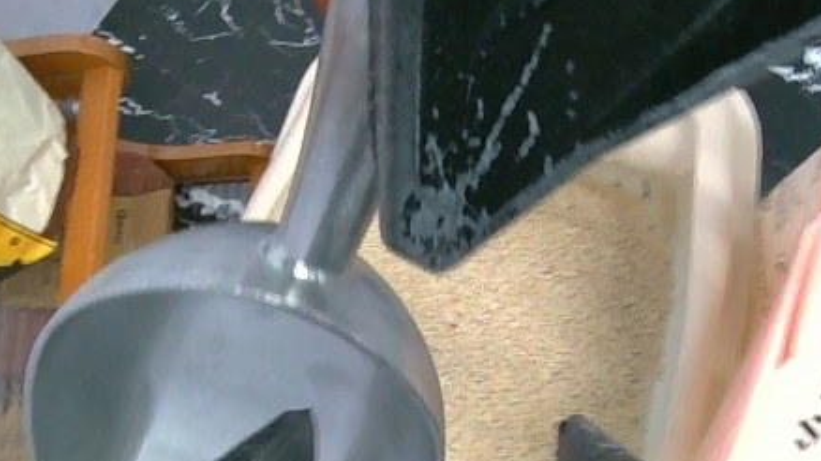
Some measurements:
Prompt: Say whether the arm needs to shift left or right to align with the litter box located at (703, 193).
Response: Right.

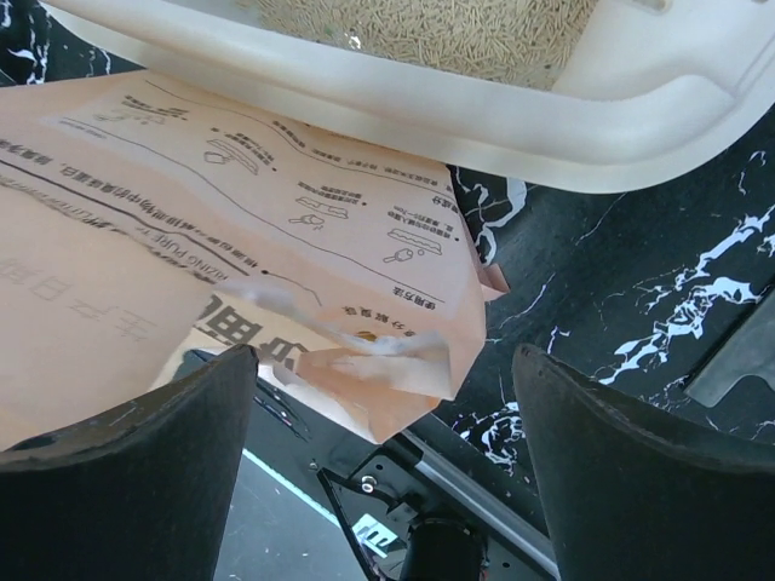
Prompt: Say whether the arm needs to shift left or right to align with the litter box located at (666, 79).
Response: Right.

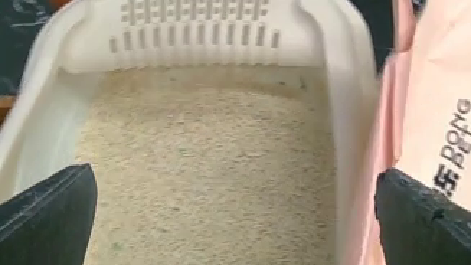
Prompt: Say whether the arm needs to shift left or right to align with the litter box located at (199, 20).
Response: Left.

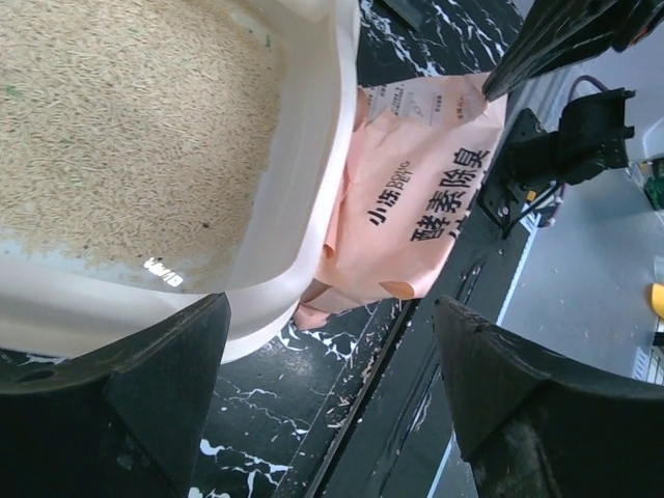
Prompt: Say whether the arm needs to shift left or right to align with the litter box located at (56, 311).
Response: Left.

